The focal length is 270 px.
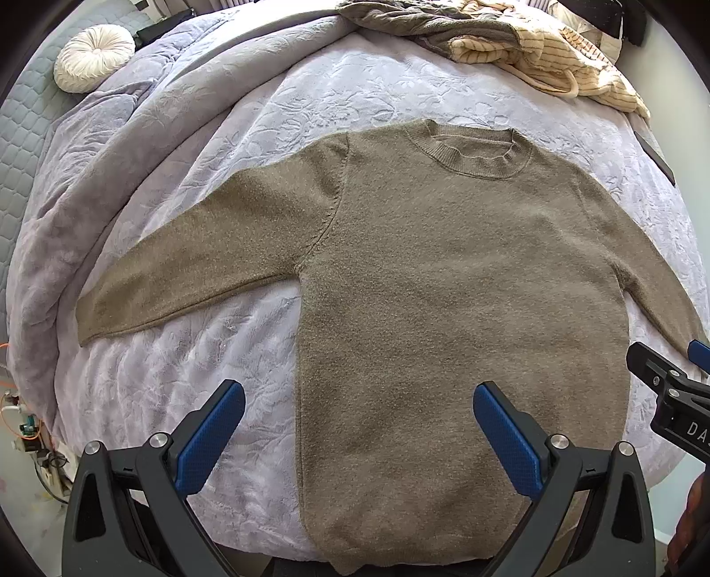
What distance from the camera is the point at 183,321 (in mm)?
289

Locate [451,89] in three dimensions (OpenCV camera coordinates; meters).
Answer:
(0.162, -0.363, 0.348)

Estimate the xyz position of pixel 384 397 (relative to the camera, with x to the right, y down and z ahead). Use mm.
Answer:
(27, 94, 251)

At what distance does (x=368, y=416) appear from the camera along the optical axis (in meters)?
0.248

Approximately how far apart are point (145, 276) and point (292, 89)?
0.386m

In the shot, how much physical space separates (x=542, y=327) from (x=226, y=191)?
421 mm

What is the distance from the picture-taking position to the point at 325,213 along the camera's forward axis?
1.001 ft

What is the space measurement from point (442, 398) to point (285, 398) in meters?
0.158

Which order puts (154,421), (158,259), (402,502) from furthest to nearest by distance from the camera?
(158,259), (154,421), (402,502)

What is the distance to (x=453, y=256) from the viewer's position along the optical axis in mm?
288

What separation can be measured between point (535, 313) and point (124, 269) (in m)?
0.570

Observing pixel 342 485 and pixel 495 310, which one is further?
pixel 495 310

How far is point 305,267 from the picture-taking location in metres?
0.292

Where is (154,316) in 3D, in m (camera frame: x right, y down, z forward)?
(-0.271, 0.021, 0.293)

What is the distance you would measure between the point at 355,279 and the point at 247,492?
269 millimetres

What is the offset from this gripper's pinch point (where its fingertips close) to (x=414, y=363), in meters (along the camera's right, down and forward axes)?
(0.056, 0.027, 0.128)

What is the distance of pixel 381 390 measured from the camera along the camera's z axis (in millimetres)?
253

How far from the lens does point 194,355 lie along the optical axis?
27.7 cm

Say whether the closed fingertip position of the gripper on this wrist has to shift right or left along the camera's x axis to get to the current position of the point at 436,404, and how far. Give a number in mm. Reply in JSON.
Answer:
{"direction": "right", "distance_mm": 78}

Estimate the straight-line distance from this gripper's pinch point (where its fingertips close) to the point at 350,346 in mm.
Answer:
138

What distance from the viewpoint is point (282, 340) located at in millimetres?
277

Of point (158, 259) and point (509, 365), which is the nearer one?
point (509, 365)

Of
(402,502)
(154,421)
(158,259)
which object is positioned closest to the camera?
(402,502)

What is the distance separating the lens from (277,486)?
0.768ft

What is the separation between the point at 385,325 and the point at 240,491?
250 mm

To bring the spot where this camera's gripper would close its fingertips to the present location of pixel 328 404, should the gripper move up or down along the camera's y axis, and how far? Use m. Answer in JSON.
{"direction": "down", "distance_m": 0.067}

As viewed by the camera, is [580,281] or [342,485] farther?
[580,281]
